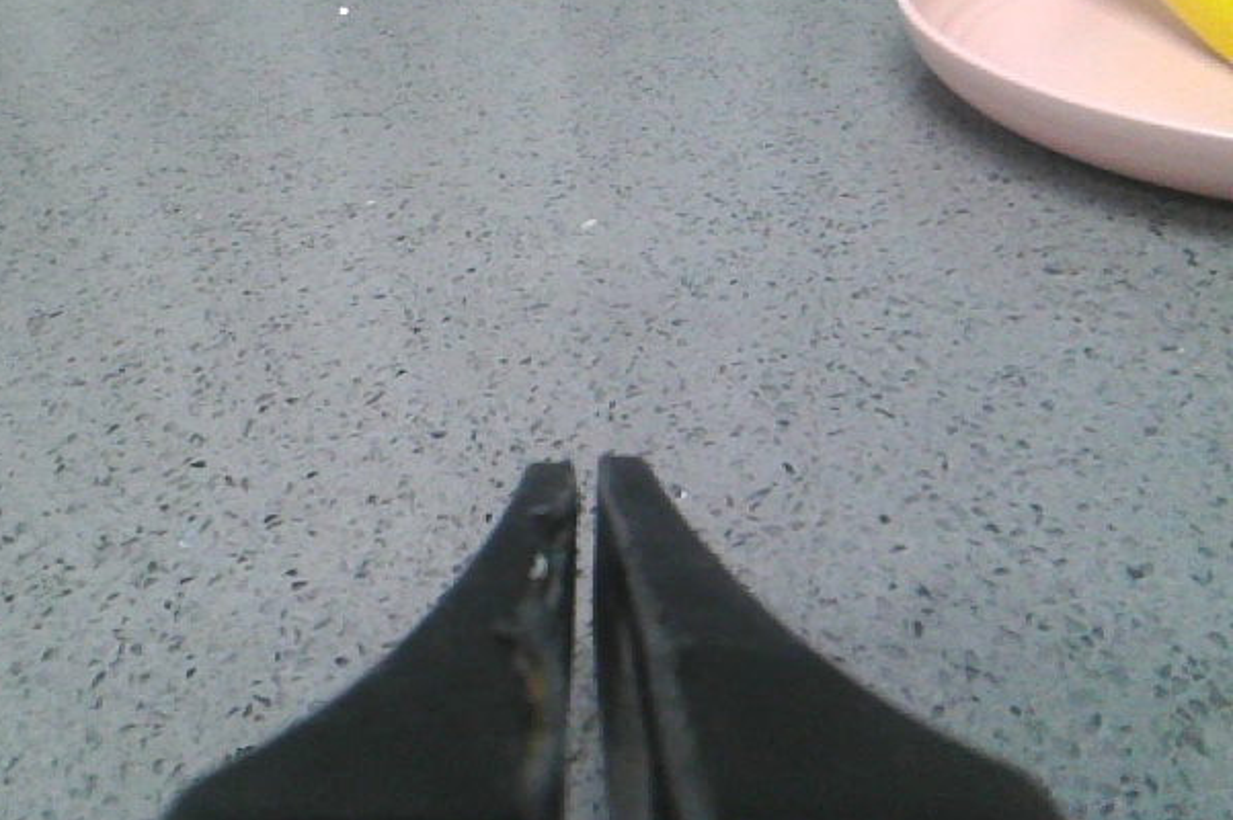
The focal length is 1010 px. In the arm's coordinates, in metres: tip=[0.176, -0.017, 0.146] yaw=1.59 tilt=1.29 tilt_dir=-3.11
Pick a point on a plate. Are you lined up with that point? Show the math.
Plate: at (1030, 15)
Where the gripper would land, going straight down: (583, 754)
Error right in the picture ≈ 0.145 m
Error up in the picture ≈ 0.237 m
Picture right, in the arm's axes = (cos(yaw), sin(yaw)) = (cos(1.59), sin(1.59)) = (-0.019, 1.000)
Picture up, in the arm's axes = (-sin(yaw), cos(yaw)) = (-1.000, -0.019)
Move = error right × picture right + error up × picture up = 0.145 × (-0.019, 1.000) + 0.237 × (-1.000, -0.019) = (-0.240, 0.140) m
New position = tip + move = (0.176, -0.017) + (-0.240, 0.140) = (-0.064, 0.123) m
Distance to move = √((-0.240)² + 0.140²) = 0.278 m
Lined up (within 0.02 m)? 0.278 ≥ 0.02, so no
